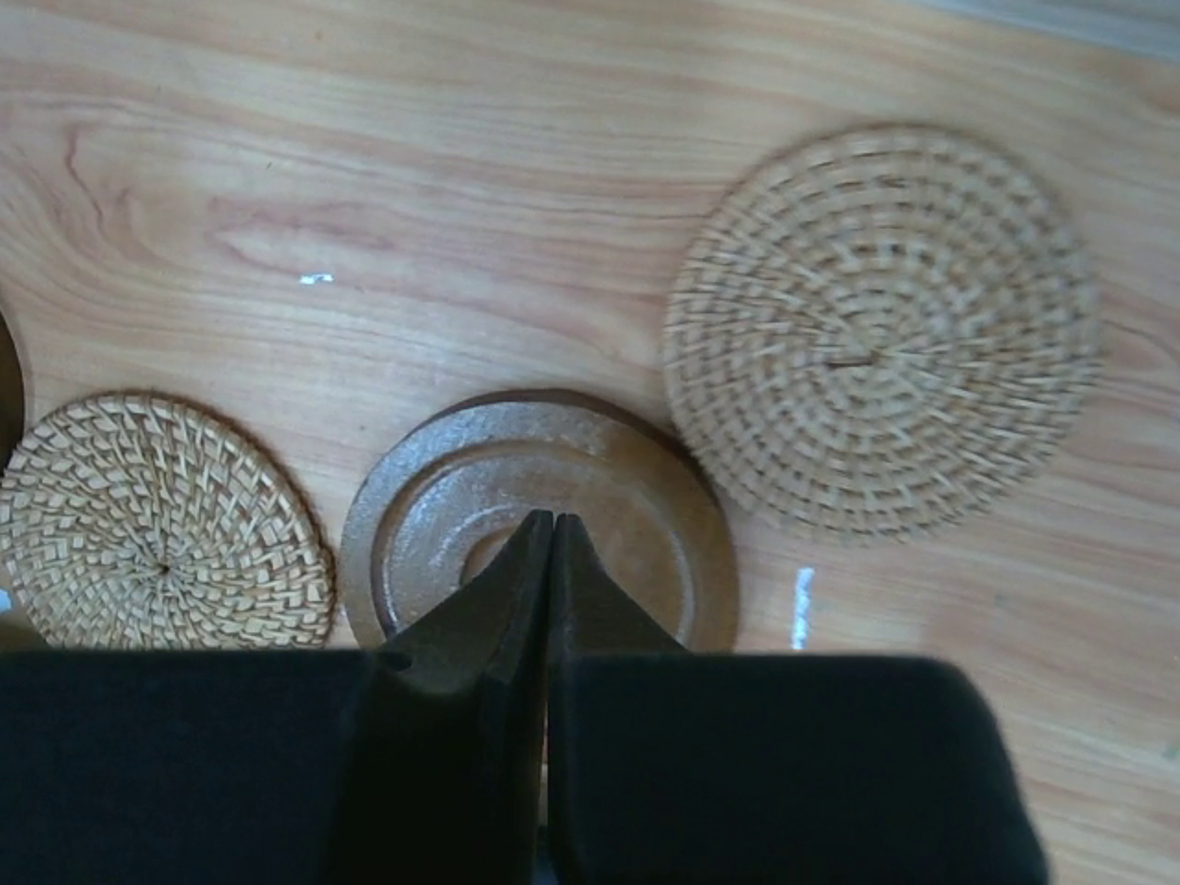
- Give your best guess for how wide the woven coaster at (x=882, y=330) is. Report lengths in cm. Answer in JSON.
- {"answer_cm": 9.8}
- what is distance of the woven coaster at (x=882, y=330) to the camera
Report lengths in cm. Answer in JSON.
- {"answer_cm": 16.3}
